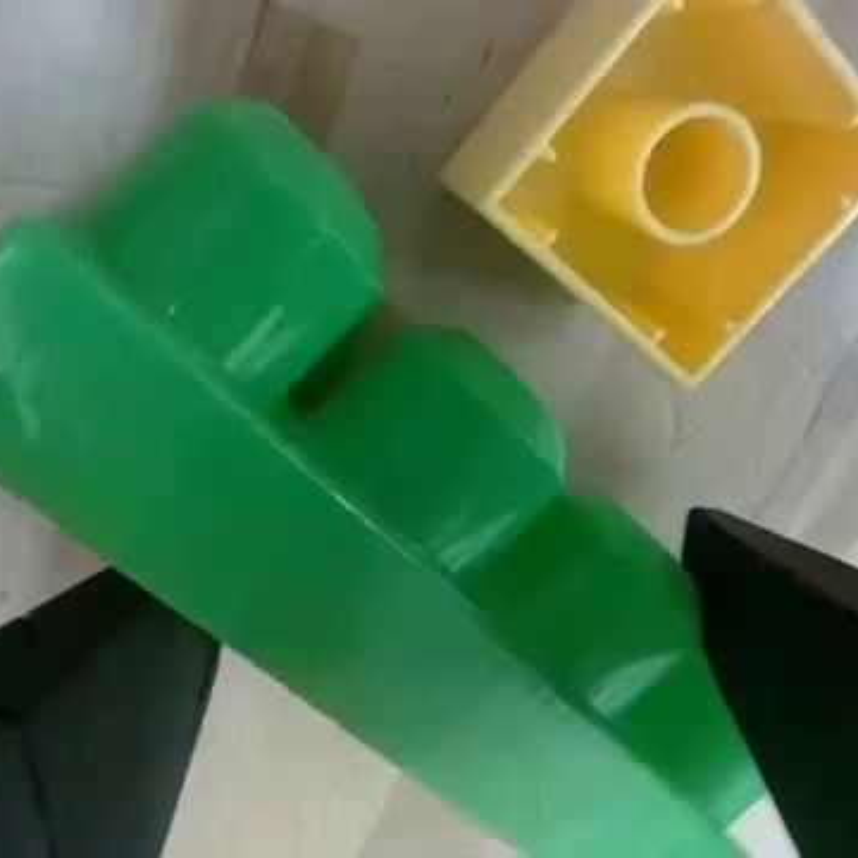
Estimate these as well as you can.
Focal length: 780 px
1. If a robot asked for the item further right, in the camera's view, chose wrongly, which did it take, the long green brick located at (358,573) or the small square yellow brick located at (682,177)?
the long green brick
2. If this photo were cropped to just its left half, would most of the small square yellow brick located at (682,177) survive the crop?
no
